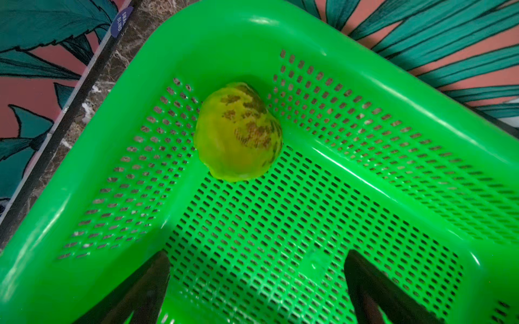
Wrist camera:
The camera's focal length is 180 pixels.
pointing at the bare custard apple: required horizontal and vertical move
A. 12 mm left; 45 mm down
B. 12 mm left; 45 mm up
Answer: B
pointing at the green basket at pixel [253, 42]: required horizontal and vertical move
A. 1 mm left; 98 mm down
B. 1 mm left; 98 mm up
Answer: B
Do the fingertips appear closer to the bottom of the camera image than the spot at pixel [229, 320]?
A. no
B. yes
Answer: A
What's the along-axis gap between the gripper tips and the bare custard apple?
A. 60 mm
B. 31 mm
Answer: A
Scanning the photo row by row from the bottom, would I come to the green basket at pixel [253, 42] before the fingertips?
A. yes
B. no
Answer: B
